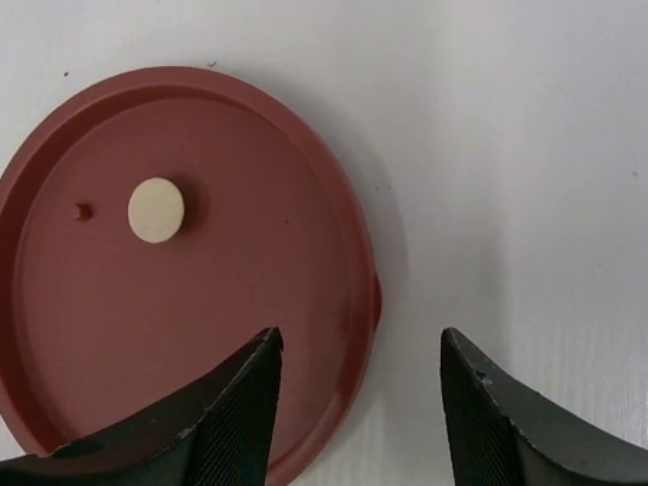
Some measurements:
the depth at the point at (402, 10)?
17 cm
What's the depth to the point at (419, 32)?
17 cm
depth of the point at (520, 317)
16 cm
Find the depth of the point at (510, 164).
16 cm
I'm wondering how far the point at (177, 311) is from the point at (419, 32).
12 cm
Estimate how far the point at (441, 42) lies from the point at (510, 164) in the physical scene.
4 cm
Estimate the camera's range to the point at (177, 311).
19 cm
